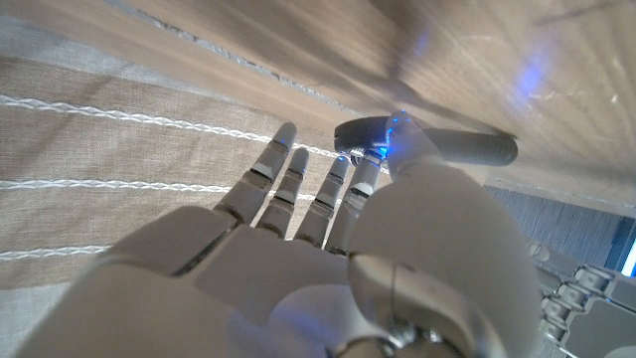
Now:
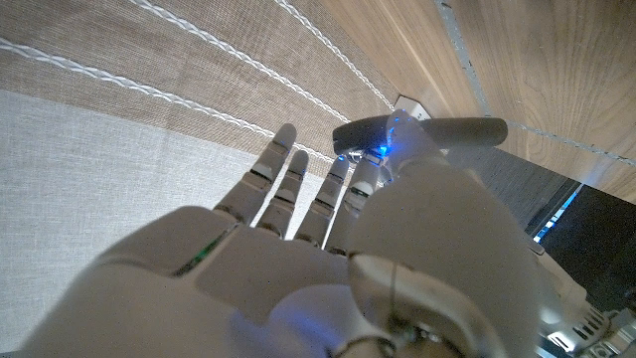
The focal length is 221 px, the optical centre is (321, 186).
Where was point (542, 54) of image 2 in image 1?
[514, 164]
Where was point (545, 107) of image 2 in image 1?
[545, 182]
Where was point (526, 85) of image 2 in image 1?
[516, 173]
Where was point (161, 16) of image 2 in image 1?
[212, 191]
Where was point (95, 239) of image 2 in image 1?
out of view
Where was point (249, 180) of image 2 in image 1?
on the gripper
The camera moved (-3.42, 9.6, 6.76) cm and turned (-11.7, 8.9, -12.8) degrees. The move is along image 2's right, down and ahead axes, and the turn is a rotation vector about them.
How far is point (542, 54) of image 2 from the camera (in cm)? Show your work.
Same point in image 1: (514, 164)
Lens distortion: small, but non-square pixels can throw off triangulation
Estimated depth ~ 23.7 cm
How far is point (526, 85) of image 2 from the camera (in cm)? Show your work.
Same point in image 1: (516, 173)
Lens distortion: small, but non-square pixels can throw off triangulation
Estimated depth ~ 29.6 cm
